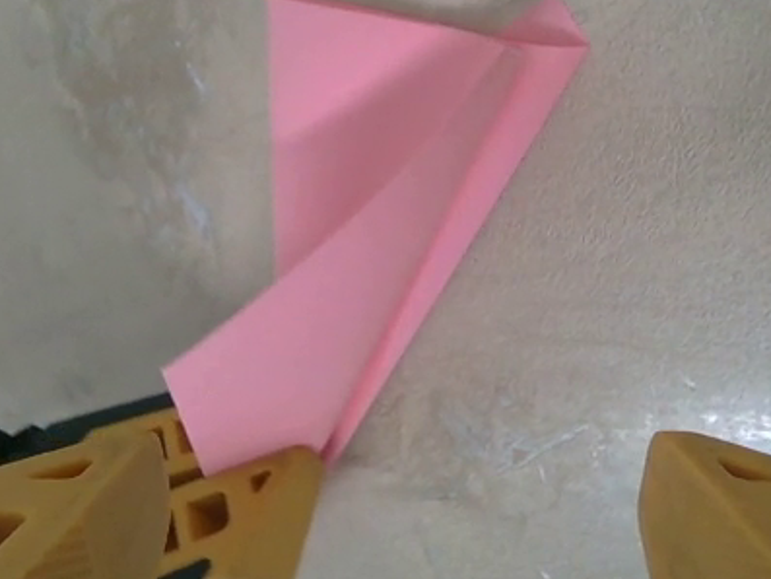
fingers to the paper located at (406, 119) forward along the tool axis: 9.3 centimeters
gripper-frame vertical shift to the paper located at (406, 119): up by 0.9 centimeters
